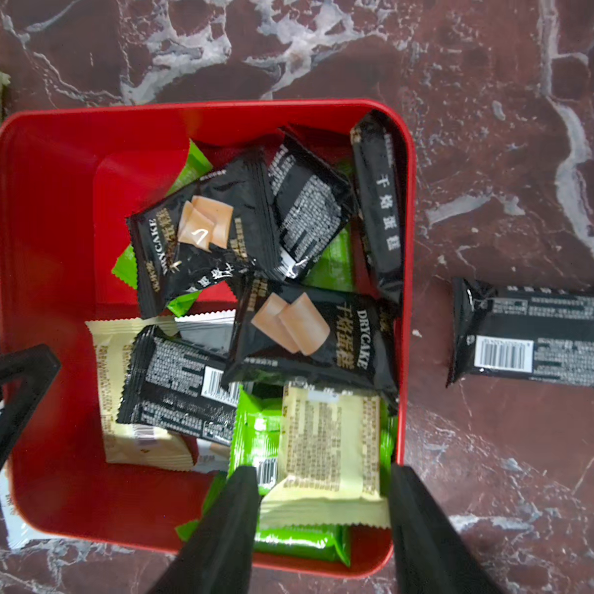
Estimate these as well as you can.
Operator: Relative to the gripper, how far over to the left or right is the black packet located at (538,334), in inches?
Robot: Right 4.2 inches.
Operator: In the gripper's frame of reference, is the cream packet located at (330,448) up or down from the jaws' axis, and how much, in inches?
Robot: Down 1.2 inches.
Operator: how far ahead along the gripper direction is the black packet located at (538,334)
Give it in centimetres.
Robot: 7.8 centimetres.
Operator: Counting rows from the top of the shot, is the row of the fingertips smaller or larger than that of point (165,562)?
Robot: Smaller.
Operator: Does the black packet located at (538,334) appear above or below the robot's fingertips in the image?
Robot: Above.
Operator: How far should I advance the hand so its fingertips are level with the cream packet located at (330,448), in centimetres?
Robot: 3.7 centimetres.
